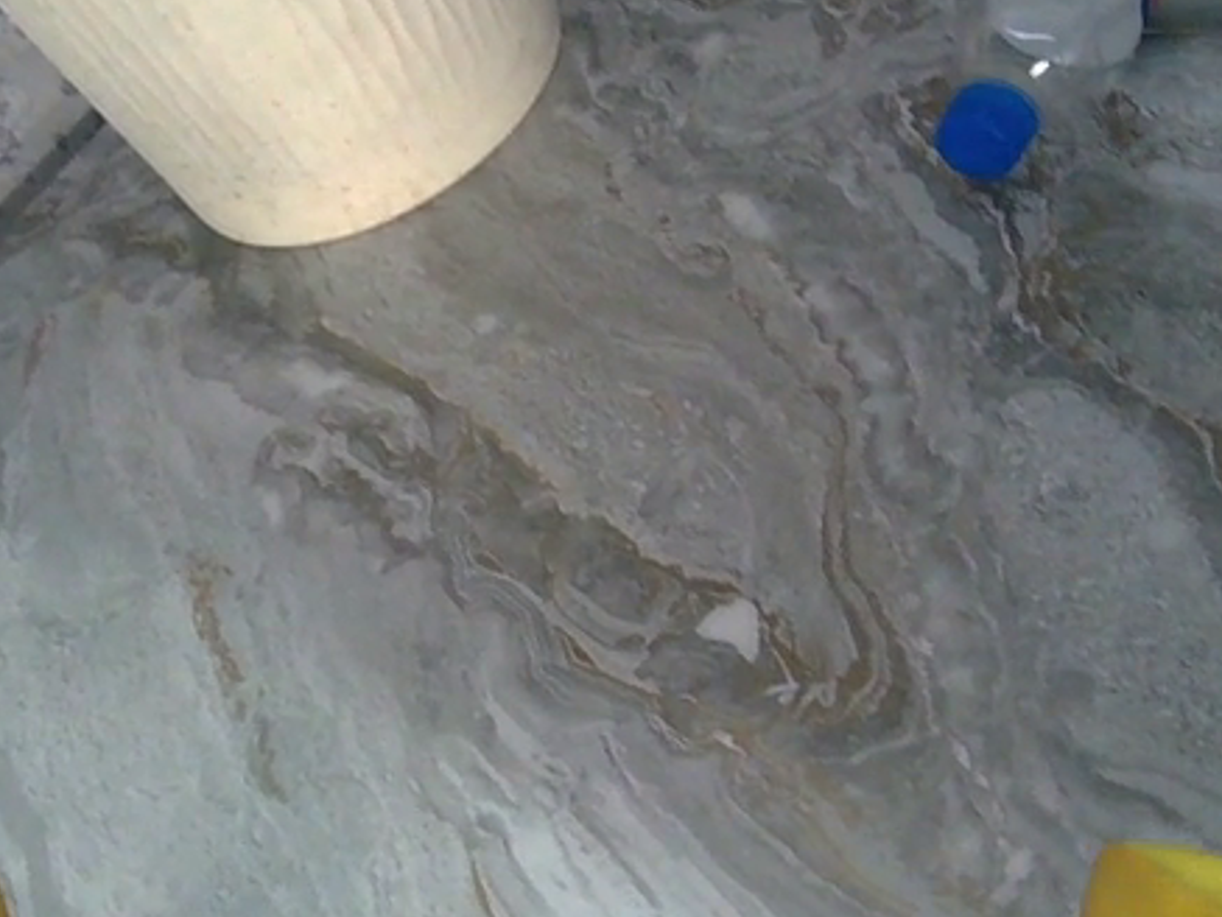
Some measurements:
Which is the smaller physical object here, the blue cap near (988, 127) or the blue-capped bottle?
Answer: blue cap
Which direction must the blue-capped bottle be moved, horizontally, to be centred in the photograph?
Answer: left
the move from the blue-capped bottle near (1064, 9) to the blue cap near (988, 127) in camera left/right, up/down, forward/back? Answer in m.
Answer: left by 0.029, down by 0.043 and back by 0.005
